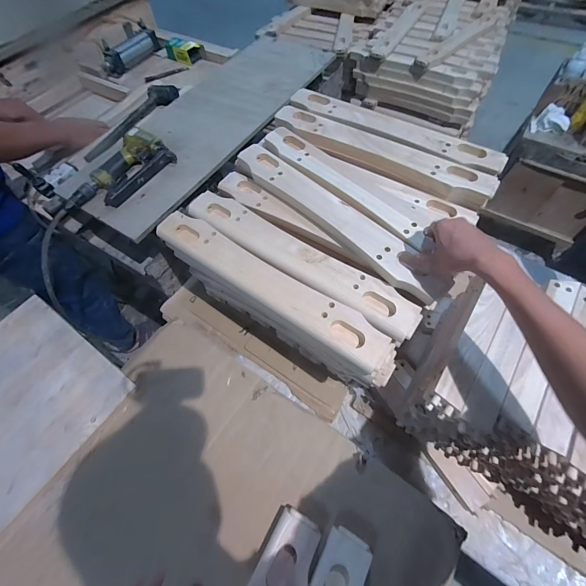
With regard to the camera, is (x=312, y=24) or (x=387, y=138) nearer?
(x=387, y=138)

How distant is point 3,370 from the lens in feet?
1.998

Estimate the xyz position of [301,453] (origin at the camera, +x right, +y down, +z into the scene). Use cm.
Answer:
(1.5, 28.2, 52.1)

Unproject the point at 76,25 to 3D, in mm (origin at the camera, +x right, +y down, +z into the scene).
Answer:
(-829, -1027, 1136)

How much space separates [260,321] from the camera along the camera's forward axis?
73.2 centimetres

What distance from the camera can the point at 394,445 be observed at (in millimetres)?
609

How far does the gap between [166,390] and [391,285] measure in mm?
468

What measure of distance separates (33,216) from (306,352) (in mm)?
868

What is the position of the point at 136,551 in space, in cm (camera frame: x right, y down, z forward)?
(-24.5, 40.4, 46.4)

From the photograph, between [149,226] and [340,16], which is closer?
[149,226]

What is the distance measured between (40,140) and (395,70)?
4.191ft

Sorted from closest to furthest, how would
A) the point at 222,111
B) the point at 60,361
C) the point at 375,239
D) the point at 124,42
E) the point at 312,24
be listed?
the point at 375,239 → the point at 60,361 → the point at 222,111 → the point at 124,42 → the point at 312,24

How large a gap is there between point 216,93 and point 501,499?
3.895ft

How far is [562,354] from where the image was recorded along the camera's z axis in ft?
1.022

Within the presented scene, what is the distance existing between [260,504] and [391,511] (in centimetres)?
21.1

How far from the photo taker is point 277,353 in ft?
2.312

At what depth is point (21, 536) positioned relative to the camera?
482 mm

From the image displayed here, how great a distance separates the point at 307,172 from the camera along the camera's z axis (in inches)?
23.63

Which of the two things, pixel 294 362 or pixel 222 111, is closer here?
pixel 294 362

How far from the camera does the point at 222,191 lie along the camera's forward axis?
0.642 meters

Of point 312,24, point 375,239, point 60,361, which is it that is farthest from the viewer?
point 312,24

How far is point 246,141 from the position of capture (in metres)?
0.746

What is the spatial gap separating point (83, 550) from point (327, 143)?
85.5 centimetres
